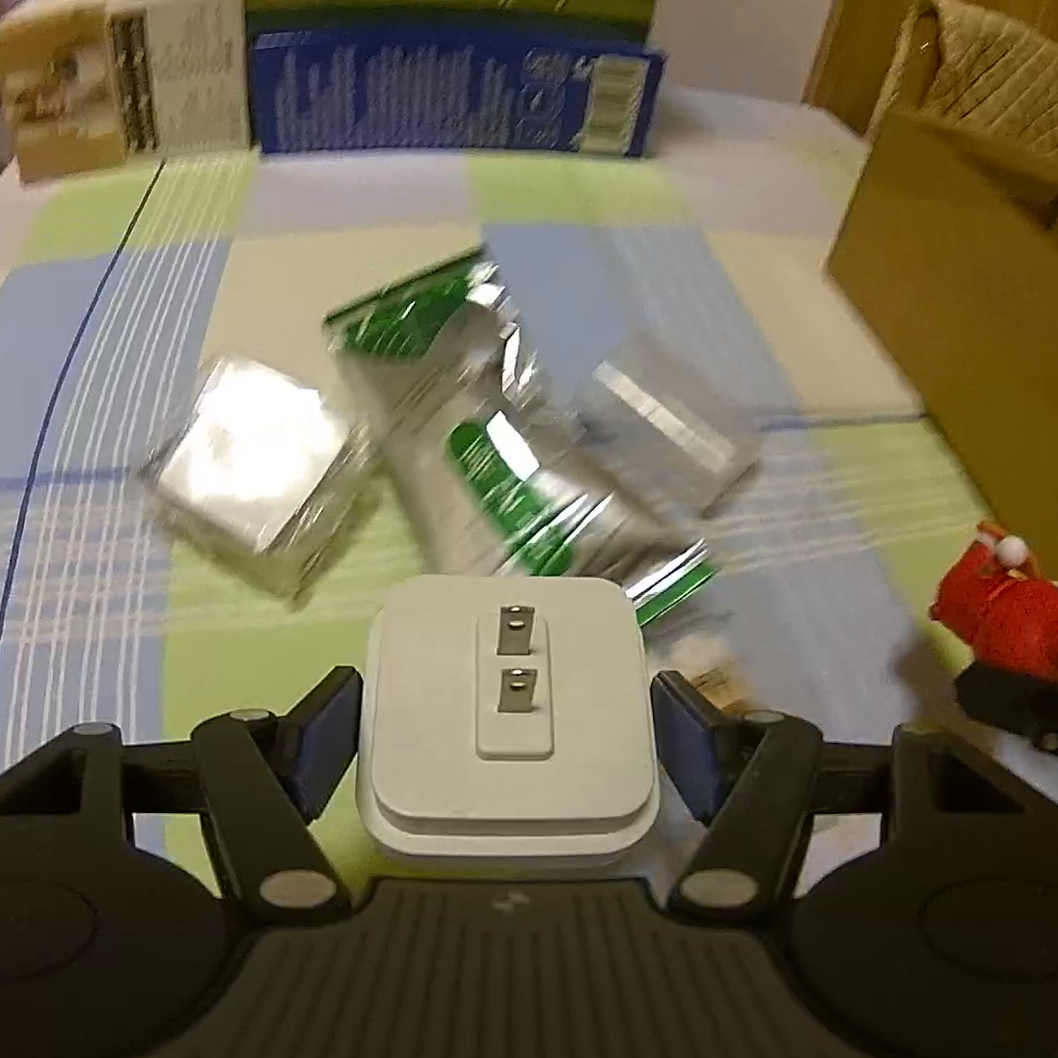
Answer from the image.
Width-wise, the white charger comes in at 5.3 centimetres.
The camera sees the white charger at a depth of 12.4 centimetres.
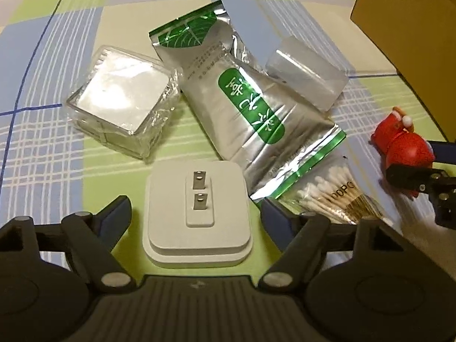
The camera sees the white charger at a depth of 14.0 centimetres.
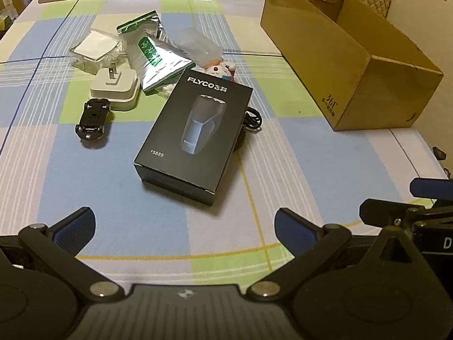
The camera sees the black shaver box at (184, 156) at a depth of 24.7 centimetres.
